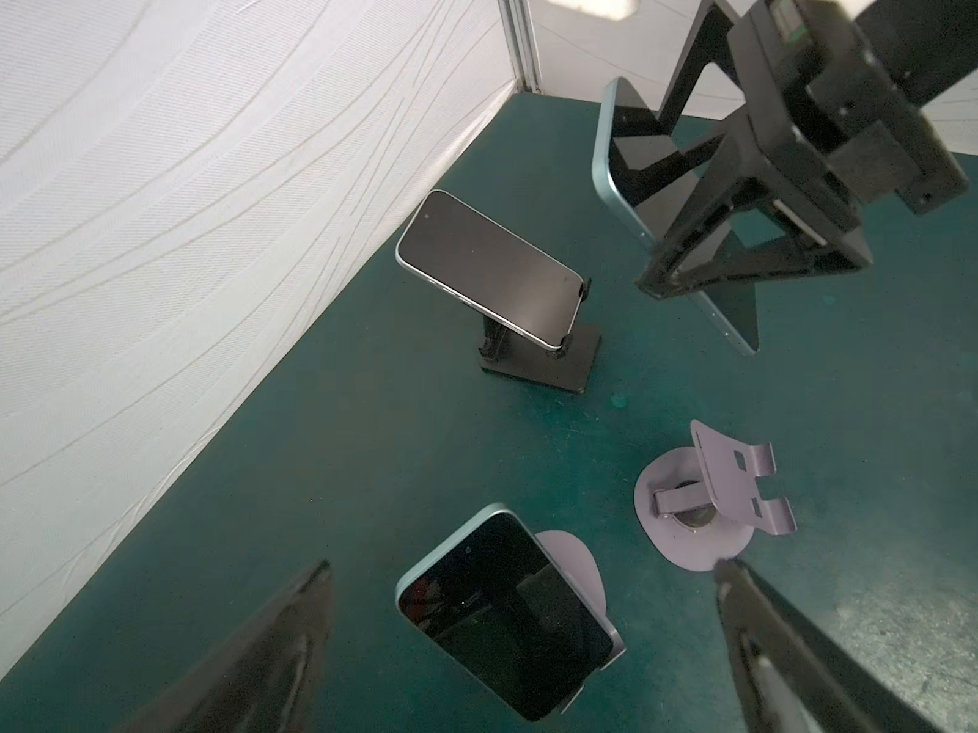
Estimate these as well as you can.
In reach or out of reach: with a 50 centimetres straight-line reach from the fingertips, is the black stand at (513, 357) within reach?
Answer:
yes
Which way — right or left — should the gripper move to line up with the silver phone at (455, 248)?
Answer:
left
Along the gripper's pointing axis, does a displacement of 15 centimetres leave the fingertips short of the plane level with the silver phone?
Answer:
yes
